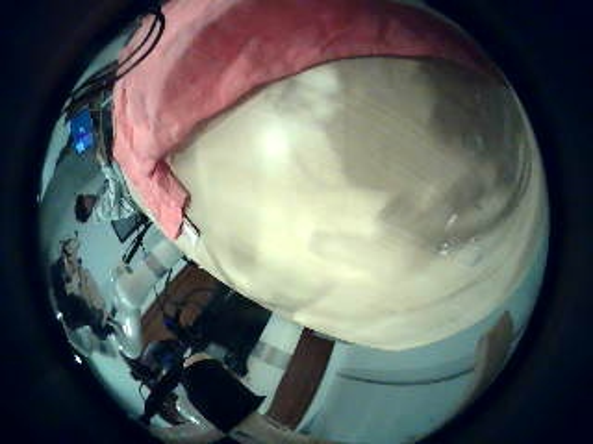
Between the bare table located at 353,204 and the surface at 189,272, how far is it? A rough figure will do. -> Roughly 189 cm.
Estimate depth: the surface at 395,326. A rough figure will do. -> Roughly 15 cm.
